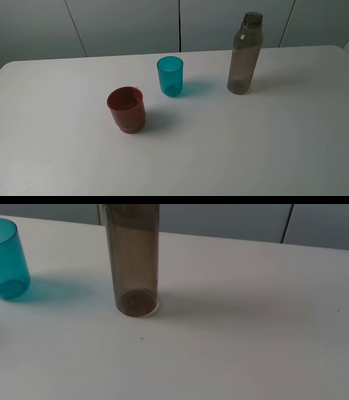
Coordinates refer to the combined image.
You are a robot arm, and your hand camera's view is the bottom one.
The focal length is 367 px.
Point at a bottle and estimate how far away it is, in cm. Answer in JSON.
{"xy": [133, 256], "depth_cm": 43.6}
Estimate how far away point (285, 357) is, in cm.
46.7
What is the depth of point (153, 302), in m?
0.509
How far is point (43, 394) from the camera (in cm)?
42.0
